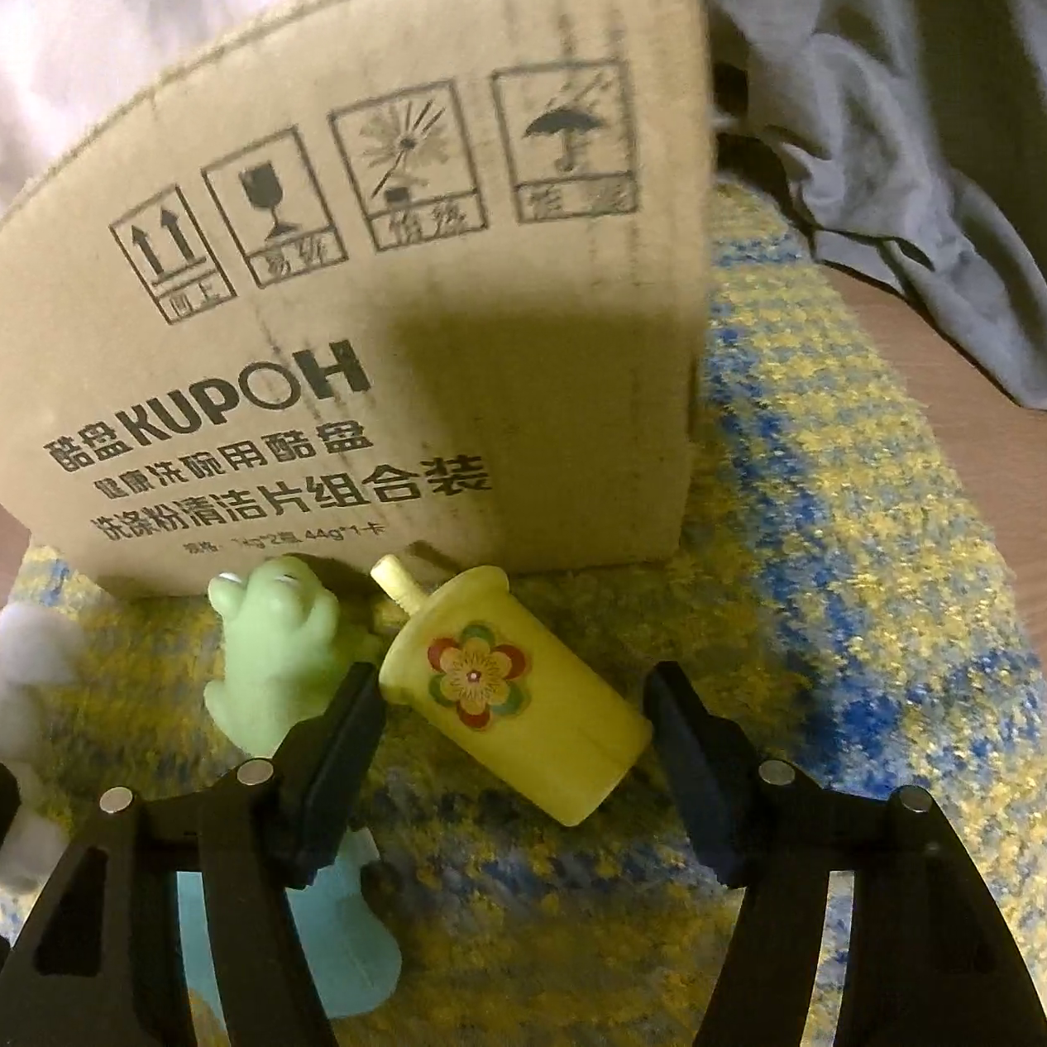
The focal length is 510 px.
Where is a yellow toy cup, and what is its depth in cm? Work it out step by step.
Location: (475, 664)
Opposite edges: (452, 739), (536, 619)
Size in pixels = √((536 - 452)² + (739 - 619)²) = 146 px
True size ≈ 3.2 cm
Distance = focal length · true size / size in pixels = 510 · 3.2 / 146 = 11.2 cm
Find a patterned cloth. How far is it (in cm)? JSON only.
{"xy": [834, 600], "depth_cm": 13.2}
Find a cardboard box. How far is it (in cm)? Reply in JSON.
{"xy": [375, 283], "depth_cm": 7.0}
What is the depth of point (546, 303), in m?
0.074
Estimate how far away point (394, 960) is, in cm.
9.0
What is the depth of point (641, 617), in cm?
14.4
